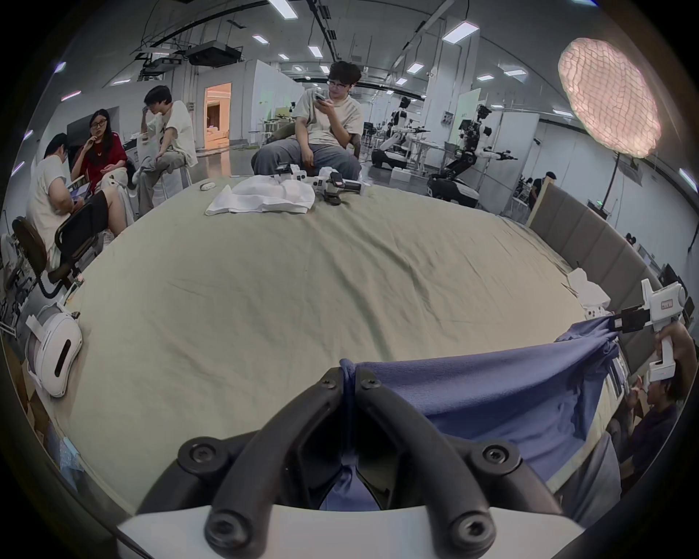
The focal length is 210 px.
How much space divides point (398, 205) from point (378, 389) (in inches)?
29.89

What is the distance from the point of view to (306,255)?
41.4cm

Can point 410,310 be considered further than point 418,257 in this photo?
No

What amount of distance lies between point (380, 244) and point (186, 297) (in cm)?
42.9

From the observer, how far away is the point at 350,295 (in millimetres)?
347

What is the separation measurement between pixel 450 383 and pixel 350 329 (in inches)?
7.07

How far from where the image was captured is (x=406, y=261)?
17.70 inches

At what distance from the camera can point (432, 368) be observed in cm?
14.1

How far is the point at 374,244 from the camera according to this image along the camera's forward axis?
483 mm

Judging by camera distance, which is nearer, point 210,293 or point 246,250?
point 210,293

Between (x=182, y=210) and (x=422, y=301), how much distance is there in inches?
30.61

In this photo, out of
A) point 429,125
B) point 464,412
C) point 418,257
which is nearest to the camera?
point 464,412

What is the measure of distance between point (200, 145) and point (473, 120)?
24.503 ft

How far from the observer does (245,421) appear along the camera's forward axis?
0.175 metres

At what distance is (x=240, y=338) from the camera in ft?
0.832

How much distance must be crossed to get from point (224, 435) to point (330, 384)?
188mm

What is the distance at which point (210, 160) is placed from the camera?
361.3 cm

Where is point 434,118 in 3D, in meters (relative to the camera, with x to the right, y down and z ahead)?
(2.204, -4.241, 4.025)

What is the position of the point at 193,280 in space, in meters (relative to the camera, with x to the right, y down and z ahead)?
(-0.291, 0.001, 0.314)

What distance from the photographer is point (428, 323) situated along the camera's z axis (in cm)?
32.6

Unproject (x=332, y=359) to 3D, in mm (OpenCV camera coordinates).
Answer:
(-22, 104, 257)

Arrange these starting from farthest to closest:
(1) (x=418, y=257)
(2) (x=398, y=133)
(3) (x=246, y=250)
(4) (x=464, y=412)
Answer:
(2) (x=398, y=133) > (1) (x=418, y=257) > (3) (x=246, y=250) > (4) (x=464, y=412)

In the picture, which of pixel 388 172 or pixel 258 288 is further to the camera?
pixel 388 172
